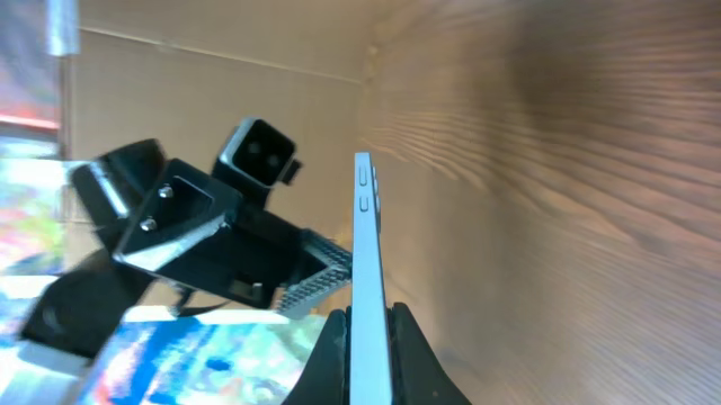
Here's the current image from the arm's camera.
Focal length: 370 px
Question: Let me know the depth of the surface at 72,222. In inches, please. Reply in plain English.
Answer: From the viewpoint of this photo, the surface at 72,222 is 29.5 in away.

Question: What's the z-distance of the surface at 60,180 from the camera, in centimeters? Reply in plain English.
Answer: Measured from the camera, the surface at 60,180 is 72.2 cm away.

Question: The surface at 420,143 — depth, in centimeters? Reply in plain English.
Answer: The estimated depth of the surface at 420,143 from the camera is 55.2 cm.

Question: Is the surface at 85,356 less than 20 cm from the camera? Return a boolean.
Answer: False

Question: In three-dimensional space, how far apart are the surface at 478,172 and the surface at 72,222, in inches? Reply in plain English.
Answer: Measured point to point, the surface at 478,172 and the surface at 72,222 are 31.7 in apart.

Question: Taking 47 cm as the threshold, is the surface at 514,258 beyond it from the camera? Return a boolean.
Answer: False

